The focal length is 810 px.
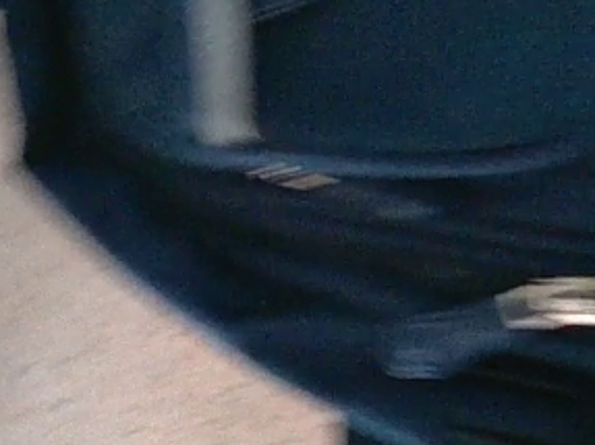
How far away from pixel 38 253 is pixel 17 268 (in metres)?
0.015

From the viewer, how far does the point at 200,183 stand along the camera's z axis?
21.6 centimetres

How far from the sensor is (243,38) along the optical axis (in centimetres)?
19.1

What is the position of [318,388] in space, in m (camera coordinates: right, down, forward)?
(0.005, 0.040, 0.198)

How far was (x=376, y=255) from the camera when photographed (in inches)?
7.61

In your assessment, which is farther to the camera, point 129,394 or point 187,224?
point 129,394

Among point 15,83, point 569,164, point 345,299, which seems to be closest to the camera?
point 569,164

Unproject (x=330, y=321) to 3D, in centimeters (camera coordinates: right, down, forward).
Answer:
(0.8, 2.4, 19.8)

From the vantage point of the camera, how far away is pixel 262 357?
20.5 cm

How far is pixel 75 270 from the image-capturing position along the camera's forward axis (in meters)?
0.298

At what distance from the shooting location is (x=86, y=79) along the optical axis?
0.743ft

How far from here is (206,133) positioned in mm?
199

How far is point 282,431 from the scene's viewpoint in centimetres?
24.3

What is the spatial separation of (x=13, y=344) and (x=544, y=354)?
22.3cm

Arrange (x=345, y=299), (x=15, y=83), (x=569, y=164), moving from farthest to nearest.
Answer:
(x=15, y=83) → (x=345, y=299) → (x=569, y=164)

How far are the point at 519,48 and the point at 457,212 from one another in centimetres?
3.7

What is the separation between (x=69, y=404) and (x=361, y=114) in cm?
17.8

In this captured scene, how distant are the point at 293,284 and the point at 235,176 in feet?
0.102

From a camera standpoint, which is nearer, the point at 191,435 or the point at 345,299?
the point at 345,299

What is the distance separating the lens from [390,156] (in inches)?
7.13

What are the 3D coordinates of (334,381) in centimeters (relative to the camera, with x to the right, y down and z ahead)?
(0.9, 3.8, 19.6)

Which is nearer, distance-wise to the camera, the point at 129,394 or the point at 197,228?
the point at 197,228

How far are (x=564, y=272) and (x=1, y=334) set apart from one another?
0.237m
